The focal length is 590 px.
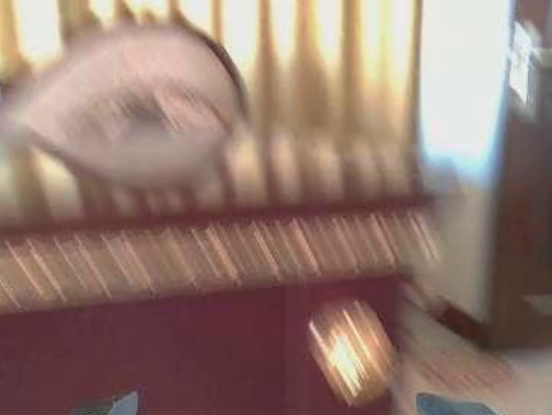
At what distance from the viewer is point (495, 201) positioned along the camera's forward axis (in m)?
1.822

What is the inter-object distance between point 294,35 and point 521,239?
4.120ft

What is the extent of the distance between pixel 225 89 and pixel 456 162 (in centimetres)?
81.6

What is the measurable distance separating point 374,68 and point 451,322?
116.9 cm

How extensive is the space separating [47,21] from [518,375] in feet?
6.499

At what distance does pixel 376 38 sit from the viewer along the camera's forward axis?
2.626 m

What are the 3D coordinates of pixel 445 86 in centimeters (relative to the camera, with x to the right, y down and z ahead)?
(58.5, -41.3, 211.9)

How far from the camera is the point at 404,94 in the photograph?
270.5 centimetres

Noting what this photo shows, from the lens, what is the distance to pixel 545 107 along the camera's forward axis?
176.1 cm

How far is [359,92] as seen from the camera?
2.649 m

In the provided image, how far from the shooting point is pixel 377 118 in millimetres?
2694

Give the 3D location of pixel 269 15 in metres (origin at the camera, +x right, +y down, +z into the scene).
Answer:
(-0.029, -0.769, 2.475)

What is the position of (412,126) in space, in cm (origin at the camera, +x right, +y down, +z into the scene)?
(60.4, -35.6, 269.9)

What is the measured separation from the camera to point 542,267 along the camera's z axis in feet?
6.070

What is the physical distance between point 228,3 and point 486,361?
1.647 meters

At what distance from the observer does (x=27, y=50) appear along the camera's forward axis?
7.162 ft

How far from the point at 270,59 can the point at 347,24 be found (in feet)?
1.191

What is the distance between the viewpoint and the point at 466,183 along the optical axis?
1.989 meters
